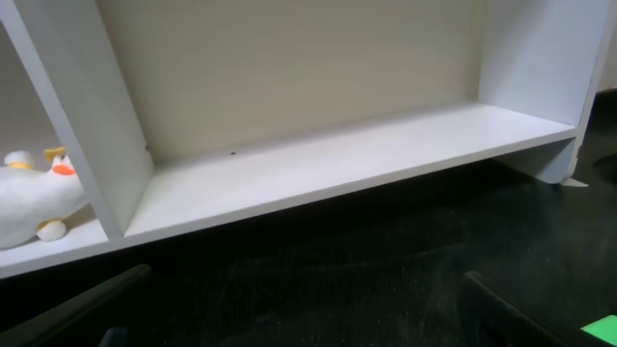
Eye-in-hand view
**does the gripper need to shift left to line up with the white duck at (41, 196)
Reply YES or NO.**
YES

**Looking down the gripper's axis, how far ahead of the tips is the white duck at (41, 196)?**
15.1 centimetres

